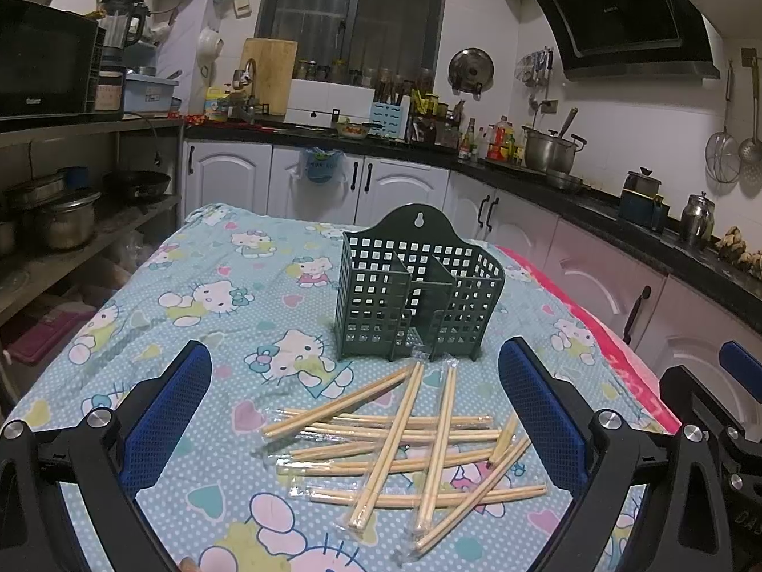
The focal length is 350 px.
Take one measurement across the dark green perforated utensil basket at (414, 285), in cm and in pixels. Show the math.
Real span ~ 16.5 cm
Opposite edges: (418, 346), (422, 204)
Span in pixels = sqrt((422 - 418)**2 + (346 - 204)**2) = 142 px
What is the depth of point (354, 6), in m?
1.869
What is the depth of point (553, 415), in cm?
7.1
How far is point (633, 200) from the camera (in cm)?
65.6
